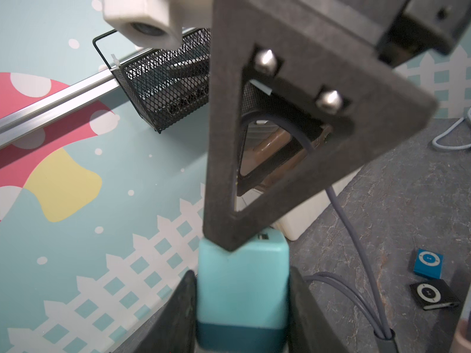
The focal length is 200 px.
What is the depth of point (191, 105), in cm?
27.9
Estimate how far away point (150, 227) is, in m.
0.448
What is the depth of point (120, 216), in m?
0.414
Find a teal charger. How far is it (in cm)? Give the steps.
Pixel: (241, 277)
Endpoints: (197, 288), (288, 291)
Span in pixels = √((288 − 197)² + (291 − 288)²) = 91 px
True span ≈ 3.8 cm
Distance from the camera = focal length × true span ÷ span in pixels = 200 × 3.8 ÷ 91 = 8.4 cm
